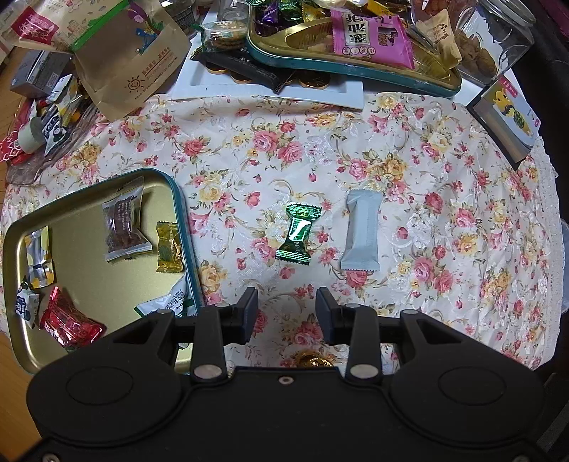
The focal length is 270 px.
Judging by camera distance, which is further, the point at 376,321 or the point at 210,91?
the point at 210,91

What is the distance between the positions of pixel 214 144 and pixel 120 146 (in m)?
0.128

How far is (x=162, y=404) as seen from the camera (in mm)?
45

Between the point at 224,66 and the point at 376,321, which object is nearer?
the point at 376,321

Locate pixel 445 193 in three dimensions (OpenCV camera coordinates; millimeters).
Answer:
(189, -46, 274)

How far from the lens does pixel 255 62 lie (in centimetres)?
26.9

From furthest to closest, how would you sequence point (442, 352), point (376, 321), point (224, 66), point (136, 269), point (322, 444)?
point (224, 66) > point (136, 269) > point (376, 321) > point (442, 352) > point (322, 444)

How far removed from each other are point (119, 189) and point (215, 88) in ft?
0.525

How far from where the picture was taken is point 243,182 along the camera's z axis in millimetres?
273

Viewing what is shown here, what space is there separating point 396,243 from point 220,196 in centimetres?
19.1

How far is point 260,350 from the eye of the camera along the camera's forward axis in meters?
0.243

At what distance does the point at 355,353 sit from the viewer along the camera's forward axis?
0.069 m

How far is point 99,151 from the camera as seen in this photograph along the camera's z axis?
0.865 ft

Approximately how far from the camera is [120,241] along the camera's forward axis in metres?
0.233

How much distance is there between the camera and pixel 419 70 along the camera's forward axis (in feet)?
0.888

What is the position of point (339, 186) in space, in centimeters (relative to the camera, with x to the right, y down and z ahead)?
(5.5, -4.8, 27.6)

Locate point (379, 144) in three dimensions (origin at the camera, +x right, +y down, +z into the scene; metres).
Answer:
(0.107, -0.101, 0.284)

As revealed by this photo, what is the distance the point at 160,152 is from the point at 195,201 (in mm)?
79

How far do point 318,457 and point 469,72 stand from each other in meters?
0.517

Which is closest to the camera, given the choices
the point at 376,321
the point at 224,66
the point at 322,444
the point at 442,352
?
the point at 322,444

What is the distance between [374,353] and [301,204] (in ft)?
0.693

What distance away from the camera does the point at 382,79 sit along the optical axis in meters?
0.274
